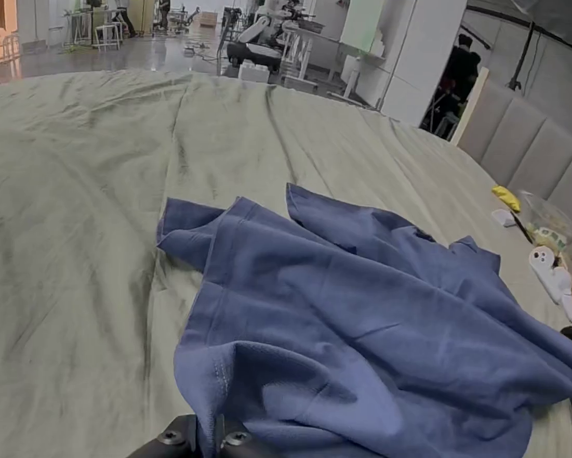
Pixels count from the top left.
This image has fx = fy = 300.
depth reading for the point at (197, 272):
0.228m
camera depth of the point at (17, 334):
0.132m
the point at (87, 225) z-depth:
0.227m
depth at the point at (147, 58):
3.586m
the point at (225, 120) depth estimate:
0.512m
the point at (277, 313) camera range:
0.201m
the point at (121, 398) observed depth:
0.134m
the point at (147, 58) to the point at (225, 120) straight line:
4.238m
